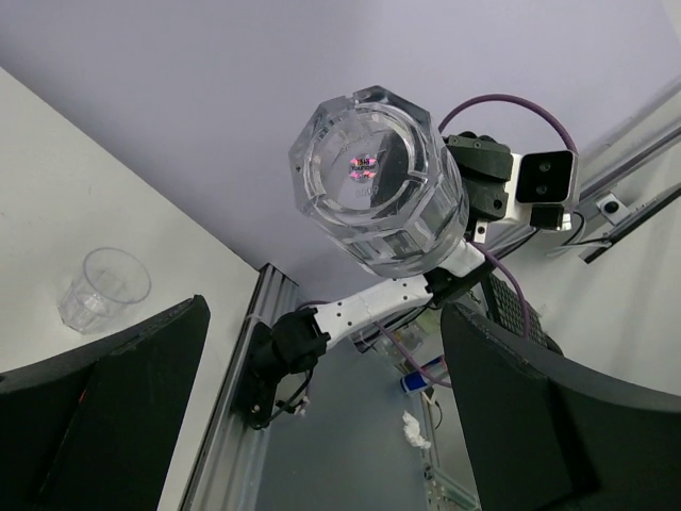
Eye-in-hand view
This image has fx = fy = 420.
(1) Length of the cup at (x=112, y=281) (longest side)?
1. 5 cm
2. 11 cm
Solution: 2
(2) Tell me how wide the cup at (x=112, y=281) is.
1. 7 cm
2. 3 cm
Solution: 1
